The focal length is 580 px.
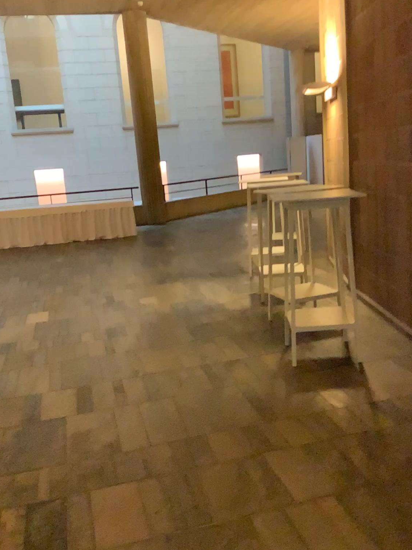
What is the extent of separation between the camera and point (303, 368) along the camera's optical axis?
3.97 m

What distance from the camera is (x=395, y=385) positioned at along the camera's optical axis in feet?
11.7

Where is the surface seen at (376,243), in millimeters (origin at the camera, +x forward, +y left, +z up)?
(4933, -1470, 270)

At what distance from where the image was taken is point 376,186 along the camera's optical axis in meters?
4.81

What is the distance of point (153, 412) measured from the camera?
3497 millimetres

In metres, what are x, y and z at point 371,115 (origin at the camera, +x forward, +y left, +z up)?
(4.86, -1.41, 1.36)

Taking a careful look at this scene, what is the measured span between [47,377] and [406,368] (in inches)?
98.9

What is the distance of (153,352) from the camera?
180 inches

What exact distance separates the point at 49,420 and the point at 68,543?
1.21 meters

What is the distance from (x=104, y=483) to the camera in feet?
9.06

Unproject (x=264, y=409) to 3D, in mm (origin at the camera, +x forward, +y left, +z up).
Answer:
(3400, -348, -793)

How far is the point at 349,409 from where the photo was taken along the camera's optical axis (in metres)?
3.29

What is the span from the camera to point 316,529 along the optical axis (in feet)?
7.52

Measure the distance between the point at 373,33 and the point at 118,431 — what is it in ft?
12.1

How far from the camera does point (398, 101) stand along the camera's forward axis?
4255 millimetres

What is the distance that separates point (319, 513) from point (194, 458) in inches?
29.5
